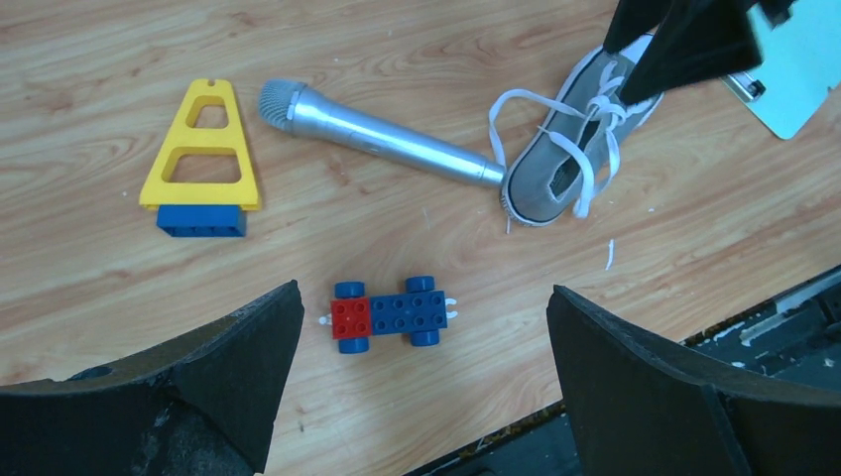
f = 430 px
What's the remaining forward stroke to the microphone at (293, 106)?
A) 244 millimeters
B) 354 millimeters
A) 244 millimeters
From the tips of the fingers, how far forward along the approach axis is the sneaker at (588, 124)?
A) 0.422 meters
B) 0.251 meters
B) 0.251 meters
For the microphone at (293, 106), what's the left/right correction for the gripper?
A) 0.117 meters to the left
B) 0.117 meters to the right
A) 0.117 meters to the left
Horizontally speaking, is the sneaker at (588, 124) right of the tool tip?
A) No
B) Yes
B) Yes
